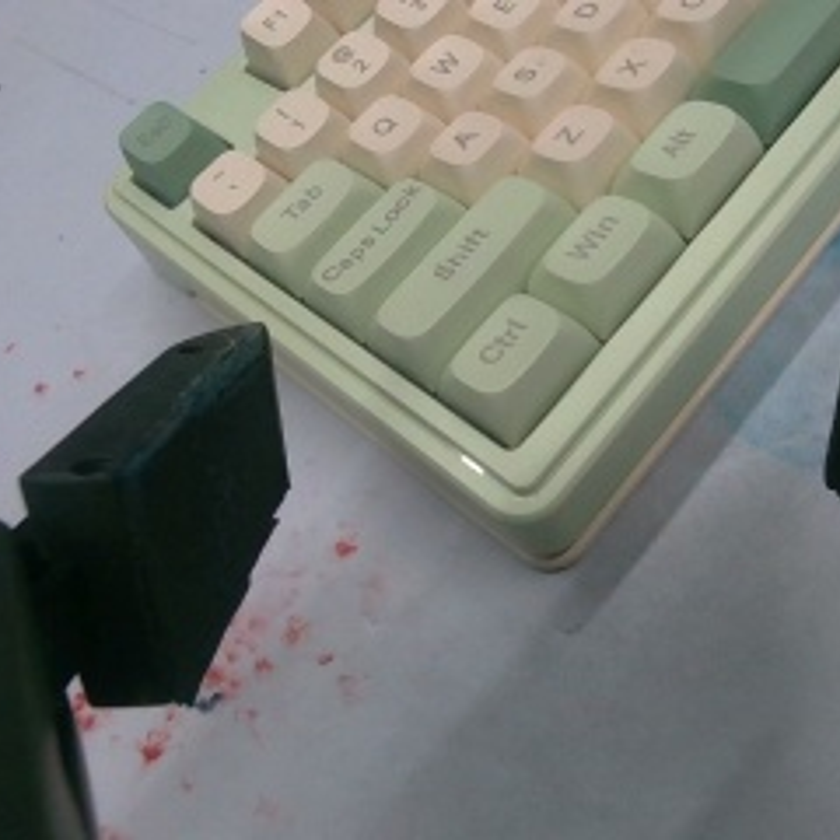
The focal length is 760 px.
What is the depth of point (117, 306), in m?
0.204
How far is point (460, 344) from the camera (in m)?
0.128
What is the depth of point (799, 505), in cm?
12.4
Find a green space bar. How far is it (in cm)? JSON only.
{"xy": [792, 43], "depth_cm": 13.3}
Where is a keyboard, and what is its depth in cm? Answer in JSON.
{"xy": [516, 194], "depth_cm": 13.4}
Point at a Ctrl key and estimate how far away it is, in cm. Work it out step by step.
Pixel: (526, 355)
Edges: (470, 423), (558, 313)
Apparent size = sqrt((558 - 470)**2 + (423 - 313)**2) = 141 px
True size ~ 2.2 cm
Depth = focal length * true size / apparent size = 760 * 2.2 / 141 = 11.9 cm
